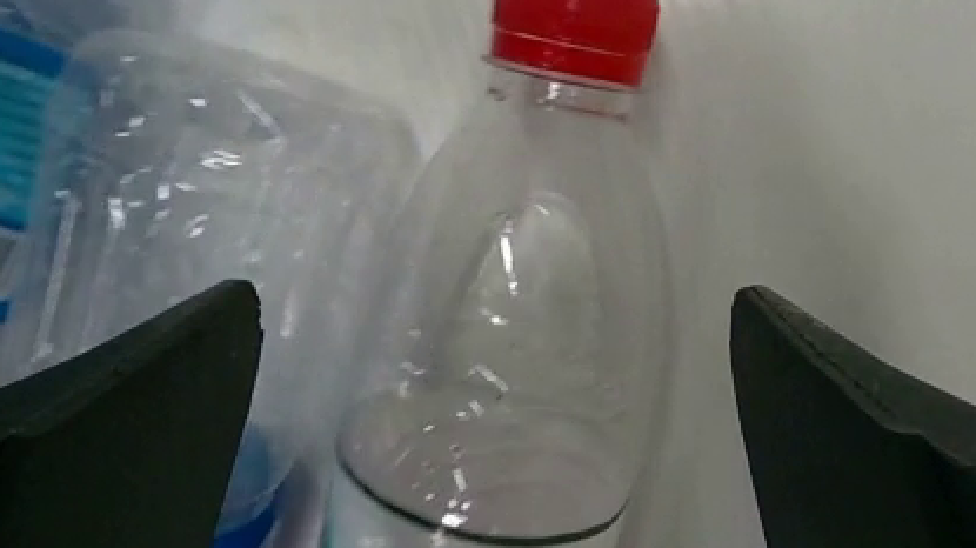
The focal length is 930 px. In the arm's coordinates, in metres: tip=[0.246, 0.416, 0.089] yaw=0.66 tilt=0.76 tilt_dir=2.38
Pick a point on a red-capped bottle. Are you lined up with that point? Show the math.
Red-capped bottle: at (530, 335)
Spot straight below the gripper: (521, 265)
Gap right in the image: about 0.003 m
Gap up in the image: about -0.012 m
Image right, in the arm's axes = (cos(yaw), sin(yaw)) = (cos(0.66), sin(0.66)) = (0.790, 0.613)
Image up, in the arm's axes = (-sin(yaw), cos(yaw)) = (-0.613, 0.790)
Move = gap right * image right + gap up * image up = 0.003 * (0.790, 0.613) + (-0.012) * (-0.613, 0.790) = (0.010, -0.008) m
New position = tip + move = (0.246, 0.416) + (0.010, -0.008) = (0.256, 0.408) m
Length of the move = sqrt(0.010^2 + (-0.008)^2) = 0.013 m
Lined up (within 0.02 m)? 0.013 < 0.02, so yes
